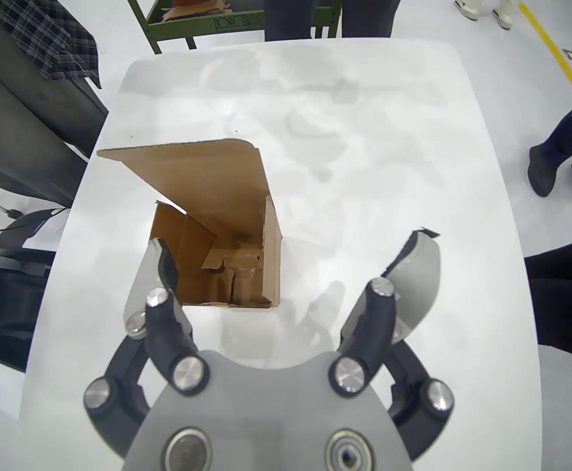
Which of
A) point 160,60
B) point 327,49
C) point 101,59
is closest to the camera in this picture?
point 327,49

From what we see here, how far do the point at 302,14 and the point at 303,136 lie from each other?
45.0 cm

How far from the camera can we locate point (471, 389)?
18.9 cm

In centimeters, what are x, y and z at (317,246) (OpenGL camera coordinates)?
(4.4, -2.5, -24.8)

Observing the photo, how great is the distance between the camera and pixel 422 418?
5.8 cm

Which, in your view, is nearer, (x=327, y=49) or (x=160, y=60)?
(x=327, y=49)

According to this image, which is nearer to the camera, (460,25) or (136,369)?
(136,369)

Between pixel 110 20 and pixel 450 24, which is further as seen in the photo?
pixel 110 20

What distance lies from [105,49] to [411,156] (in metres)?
2.146

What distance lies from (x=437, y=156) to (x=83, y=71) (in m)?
0.794

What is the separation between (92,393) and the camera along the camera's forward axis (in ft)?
0.196

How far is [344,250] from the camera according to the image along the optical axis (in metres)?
0.243

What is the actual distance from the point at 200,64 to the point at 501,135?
1.381 metres

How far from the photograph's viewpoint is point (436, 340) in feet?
0.676

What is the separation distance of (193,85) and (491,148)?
18.06 inches

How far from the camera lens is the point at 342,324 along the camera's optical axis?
22.0 centimetres

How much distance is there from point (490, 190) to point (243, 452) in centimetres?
35.3

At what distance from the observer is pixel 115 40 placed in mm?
1404

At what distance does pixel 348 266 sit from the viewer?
23.8cm

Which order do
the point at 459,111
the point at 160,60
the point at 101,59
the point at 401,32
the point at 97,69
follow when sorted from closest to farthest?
the point at 459,111 < the point at 160,60 < the point at 97,69 < the point at 401,32 < the point at 101,59

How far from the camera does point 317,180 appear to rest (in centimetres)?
27.2

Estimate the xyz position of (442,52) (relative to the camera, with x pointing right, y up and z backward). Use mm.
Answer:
(270, 284, -315)

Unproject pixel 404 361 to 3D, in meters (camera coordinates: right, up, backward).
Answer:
(0.048, -0.052, -0.077)
